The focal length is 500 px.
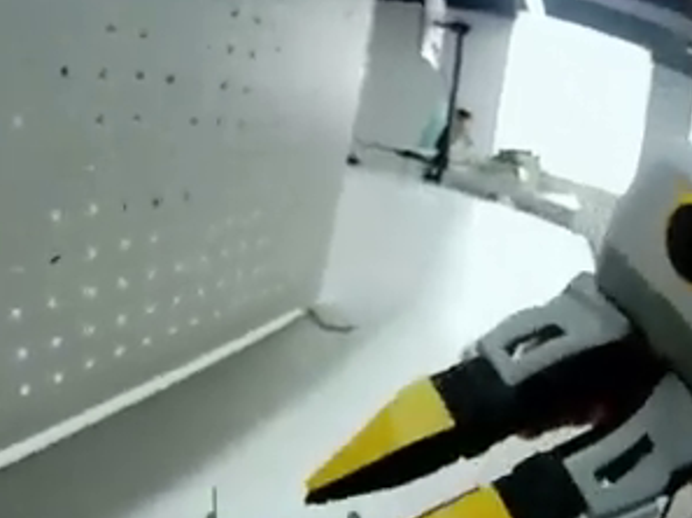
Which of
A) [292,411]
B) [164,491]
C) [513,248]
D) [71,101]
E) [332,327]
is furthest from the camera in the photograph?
[513,248]

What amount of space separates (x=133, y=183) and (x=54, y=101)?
7.7 cm

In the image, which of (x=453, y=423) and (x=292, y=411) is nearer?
(x=453, y=423)

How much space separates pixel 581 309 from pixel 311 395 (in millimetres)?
278

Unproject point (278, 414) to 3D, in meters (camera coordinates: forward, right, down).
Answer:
(0.367, -0.049, 0.119)

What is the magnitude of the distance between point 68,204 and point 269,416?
8.56 inches

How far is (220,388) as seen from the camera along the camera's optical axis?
0.379 meters

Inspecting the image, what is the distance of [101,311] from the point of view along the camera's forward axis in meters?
0.278

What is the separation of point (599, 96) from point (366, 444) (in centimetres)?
530.5

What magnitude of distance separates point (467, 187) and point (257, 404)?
117.97 inches

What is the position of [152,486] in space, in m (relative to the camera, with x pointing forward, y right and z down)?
(0.261, -0.112, 0.139)

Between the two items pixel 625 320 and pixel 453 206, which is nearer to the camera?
pixel 625 320

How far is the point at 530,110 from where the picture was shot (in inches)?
184.43

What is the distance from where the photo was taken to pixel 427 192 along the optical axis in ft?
5.564

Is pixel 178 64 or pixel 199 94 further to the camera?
pixel 199 94

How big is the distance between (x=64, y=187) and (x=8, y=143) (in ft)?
0.143

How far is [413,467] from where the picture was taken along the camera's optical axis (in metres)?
0.137

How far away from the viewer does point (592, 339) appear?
158 mm

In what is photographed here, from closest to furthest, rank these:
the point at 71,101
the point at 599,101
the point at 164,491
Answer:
1. the point at 71,101
2. the point at 164,491
3. the point at 599,101

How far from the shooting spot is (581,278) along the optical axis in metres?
0.180

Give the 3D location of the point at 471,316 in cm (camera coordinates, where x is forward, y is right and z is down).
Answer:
(66.7, 17.6, 7.4)

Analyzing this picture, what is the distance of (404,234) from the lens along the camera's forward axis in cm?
101.7

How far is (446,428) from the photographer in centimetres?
13.7
